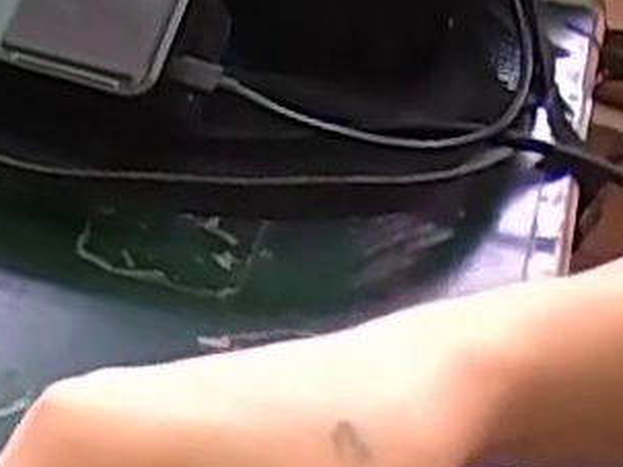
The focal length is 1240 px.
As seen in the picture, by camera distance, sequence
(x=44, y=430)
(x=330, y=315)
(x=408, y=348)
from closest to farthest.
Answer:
1. (x=44, y=430)
2. (x=408, y=348)
3. (x=330, y=315)

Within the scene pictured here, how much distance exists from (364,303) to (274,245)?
0.035 m

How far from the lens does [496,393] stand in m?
0.259

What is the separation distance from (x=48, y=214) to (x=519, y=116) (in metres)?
0.172

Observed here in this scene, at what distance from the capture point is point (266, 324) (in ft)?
1.271

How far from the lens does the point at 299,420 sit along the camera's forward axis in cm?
23.3

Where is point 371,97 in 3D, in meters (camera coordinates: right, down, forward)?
(0.023, -0.053, 0.482)

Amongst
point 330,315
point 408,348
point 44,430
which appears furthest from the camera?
point 330,315

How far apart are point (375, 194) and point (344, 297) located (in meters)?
0.037

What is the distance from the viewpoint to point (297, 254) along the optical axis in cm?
41.5

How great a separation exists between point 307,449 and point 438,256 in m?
0.213

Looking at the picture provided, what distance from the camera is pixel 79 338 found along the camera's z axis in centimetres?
36.9

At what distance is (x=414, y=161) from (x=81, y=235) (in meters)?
0.114

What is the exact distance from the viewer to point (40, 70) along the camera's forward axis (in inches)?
15.92

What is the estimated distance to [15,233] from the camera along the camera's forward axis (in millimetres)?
409

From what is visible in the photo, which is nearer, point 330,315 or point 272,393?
point 272,393

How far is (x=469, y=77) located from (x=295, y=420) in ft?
0.963

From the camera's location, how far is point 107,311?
14.97 inches

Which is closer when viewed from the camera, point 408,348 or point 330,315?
point 408,348

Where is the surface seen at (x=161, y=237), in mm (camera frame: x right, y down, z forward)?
(-50, 1, 410)

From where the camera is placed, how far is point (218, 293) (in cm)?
39.5

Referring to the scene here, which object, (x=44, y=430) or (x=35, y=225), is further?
(x=35, y=225)

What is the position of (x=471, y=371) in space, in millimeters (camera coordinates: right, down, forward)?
(32, 28, 257)
